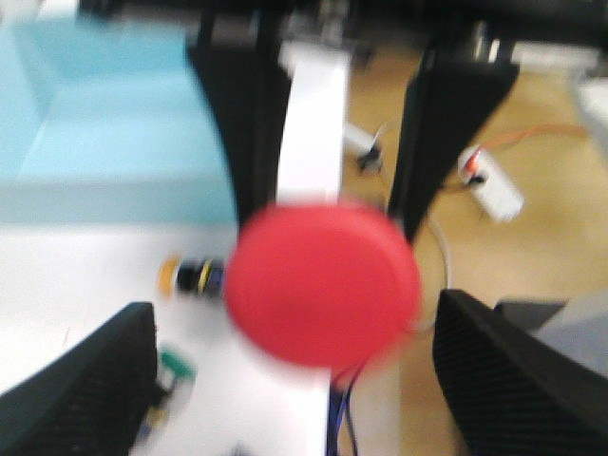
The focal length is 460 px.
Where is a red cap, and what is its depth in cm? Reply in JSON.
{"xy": [323, 282], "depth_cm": 8.4}
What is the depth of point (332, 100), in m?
0.516
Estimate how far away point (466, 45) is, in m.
0.125
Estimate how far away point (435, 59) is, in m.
0.129
